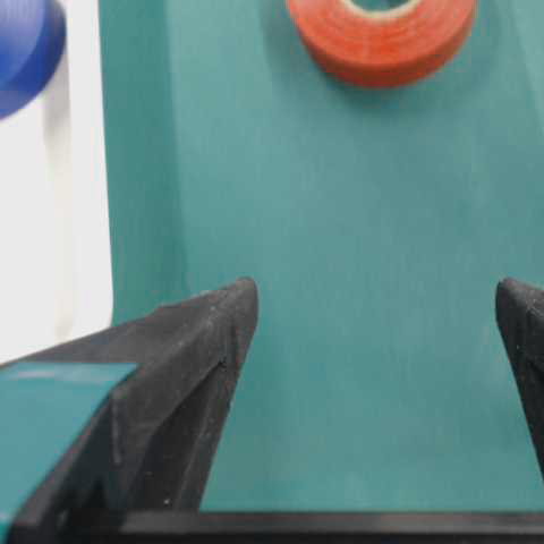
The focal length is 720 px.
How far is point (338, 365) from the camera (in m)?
0.259
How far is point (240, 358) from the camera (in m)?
0.157
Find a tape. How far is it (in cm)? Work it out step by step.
Pixel: (383, 40)
Endpoints: (304, 44), (462, 44)
Size in the image = 462 - 304 = 158 px
Physical size ≈ 6.0 cm
Depth = focal length · physical size / size in the image = 720 · 6.0 / 158 = 27.3 cm
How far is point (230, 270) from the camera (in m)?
0.271
